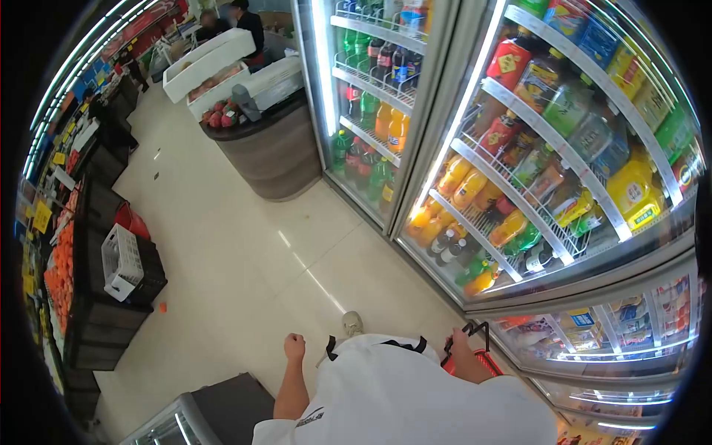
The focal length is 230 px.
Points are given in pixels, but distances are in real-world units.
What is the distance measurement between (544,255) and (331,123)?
4.269ft

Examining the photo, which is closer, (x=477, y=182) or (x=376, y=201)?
(x=477, y=182)

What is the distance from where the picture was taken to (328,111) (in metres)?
1.124

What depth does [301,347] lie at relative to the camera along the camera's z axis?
24.46 inches

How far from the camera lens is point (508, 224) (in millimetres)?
816

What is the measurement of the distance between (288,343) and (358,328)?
724mm

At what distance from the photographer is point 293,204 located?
1650mm

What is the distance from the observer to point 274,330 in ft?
4.516

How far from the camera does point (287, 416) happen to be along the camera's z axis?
0.358m

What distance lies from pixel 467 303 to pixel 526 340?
0.533m

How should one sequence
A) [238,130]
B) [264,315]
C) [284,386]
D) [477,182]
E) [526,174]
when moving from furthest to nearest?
[264,315]
[238,130]
[477,182]
[526,174]
[284,386]

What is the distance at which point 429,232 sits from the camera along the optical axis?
3.914 ft

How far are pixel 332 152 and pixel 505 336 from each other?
1653 mm

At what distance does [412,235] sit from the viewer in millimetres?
1284

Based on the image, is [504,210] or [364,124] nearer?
[504,210]

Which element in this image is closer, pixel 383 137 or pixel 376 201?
pixel 383 137

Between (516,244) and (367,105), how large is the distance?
971mm

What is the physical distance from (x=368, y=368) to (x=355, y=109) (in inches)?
47.27

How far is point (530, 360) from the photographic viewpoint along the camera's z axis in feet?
3.065

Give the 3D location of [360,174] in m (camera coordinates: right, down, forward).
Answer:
(-0.024, -0.318, 1.380)

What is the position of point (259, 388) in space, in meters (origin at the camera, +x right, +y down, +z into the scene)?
(-0.723, 1.113, 1.143)

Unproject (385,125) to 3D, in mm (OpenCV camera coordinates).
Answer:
(100, -488, 1020)

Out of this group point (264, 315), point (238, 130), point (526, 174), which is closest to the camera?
point (526, 174)
